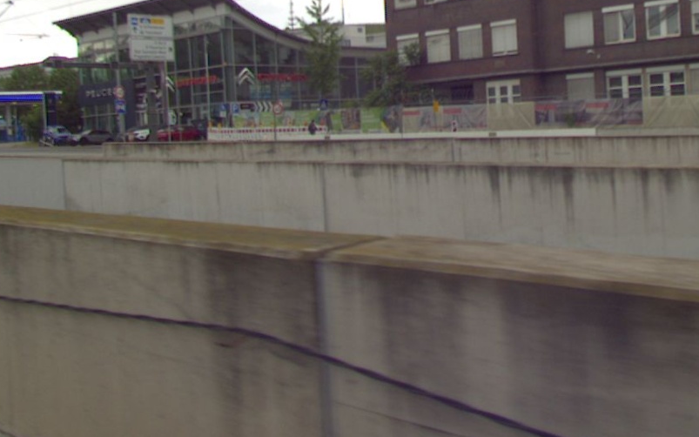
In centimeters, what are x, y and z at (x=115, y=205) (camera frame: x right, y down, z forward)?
(-576, -36, 2213)

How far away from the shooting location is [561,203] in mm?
12743

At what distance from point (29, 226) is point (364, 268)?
13473 millimetres

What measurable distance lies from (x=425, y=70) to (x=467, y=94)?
4118 millimetres

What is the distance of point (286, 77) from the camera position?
249 ft

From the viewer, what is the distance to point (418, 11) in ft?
186

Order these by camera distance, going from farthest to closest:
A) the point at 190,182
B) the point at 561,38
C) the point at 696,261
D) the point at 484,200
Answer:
the point at 561,38 > the point at 190,182 > the point at 484,200 > the point at 696,261

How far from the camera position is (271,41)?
7458cm

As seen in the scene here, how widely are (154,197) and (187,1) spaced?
181 feet

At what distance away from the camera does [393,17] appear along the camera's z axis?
58.5m

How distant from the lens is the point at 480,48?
176 feet

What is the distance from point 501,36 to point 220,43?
91.1ft

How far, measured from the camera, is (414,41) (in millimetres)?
57536

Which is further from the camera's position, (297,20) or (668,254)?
(297,20)

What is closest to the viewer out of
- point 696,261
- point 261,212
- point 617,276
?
point 696,261

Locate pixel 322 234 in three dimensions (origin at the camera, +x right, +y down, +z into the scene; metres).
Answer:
(-0.49, 0.27, 16.64)

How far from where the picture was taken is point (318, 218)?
1668 centimetres

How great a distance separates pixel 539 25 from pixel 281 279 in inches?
1505

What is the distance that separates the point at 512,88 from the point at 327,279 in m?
38.4

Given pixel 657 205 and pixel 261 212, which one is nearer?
pixel 657 205

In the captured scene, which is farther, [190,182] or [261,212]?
[190,182]

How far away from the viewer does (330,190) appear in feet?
53.5

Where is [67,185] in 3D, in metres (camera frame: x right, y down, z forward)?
(-7.43, -0.89, 23.71)
